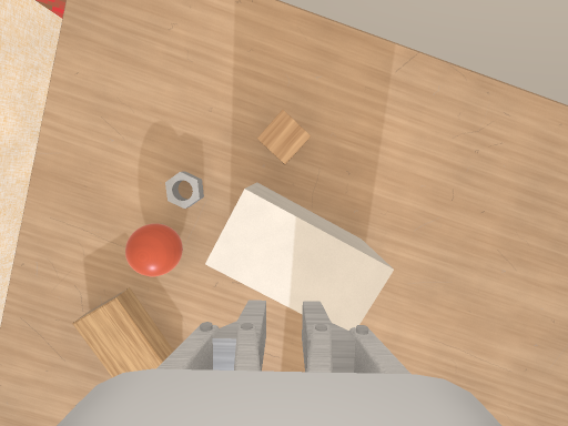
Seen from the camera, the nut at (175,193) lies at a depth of 9.5in.
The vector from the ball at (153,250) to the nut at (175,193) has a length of 2.0in.
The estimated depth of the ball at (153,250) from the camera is 8.4in.
